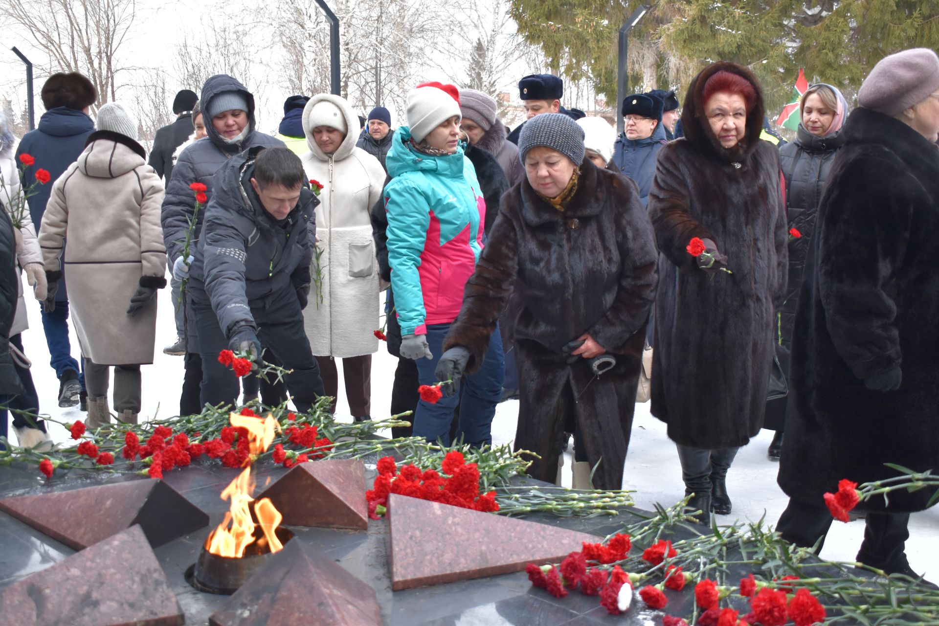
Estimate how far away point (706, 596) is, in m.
1.846
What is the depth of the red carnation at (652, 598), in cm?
189.6
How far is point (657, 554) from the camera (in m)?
2.105
